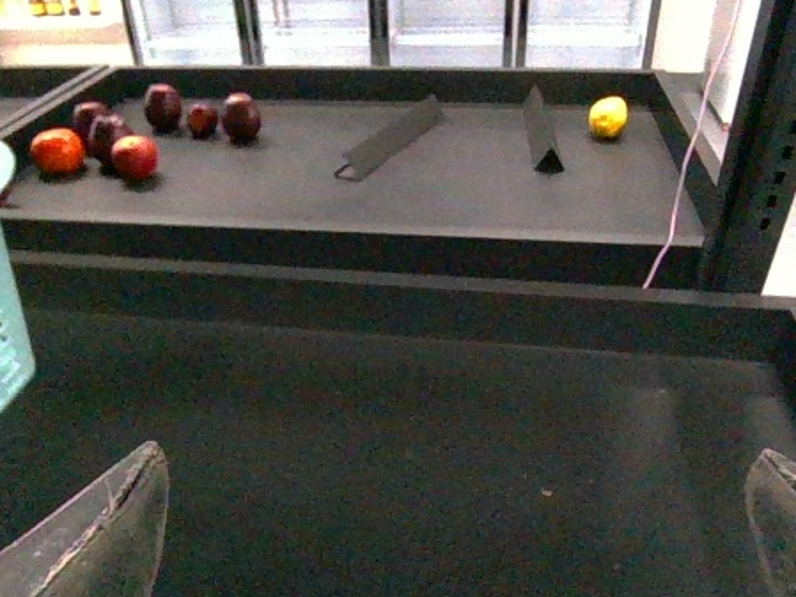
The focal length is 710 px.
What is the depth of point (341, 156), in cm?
127.0
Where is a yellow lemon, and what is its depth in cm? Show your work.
Position in the image: (605, 116)
Opposite edges: (608, 96), (608, 140)
Span in the image = 140 − 96 = 44 px
Real span ≈ 8.2 cm
Depth = focal length × real span ÷ span in the image = 710 × 8.2 ÷ 44 = 132.3 cm
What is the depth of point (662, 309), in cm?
75.1
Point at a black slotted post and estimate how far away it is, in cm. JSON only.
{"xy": [779, 75], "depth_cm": 65.1}
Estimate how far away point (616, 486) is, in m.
0.627
